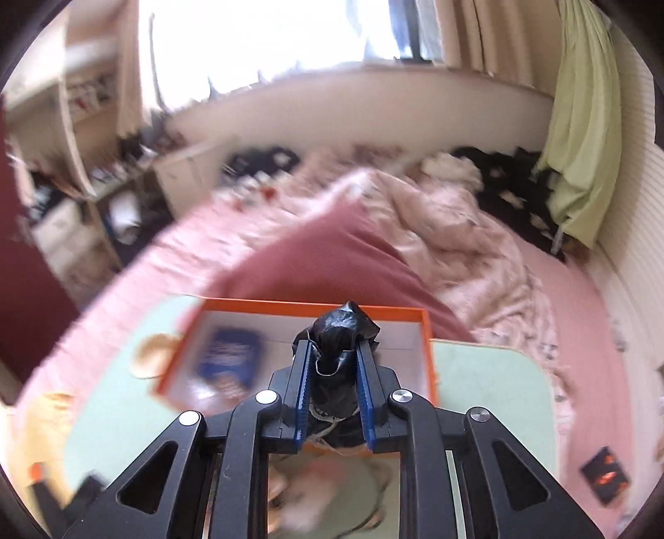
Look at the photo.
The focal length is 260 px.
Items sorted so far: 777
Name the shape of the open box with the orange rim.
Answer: Rectangular
which is nearer, point (330, 232) or the blue pouch located at (230, 356)
Answer: The blue pouch located at (230, 356)
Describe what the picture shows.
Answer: A gripper holds a crumpled black item above an open box with an orange rim on a pale green surface, with a messy bed covered in pink bedding and a bright window behind.
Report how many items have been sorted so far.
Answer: 777 items
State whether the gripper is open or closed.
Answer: Closed around an object
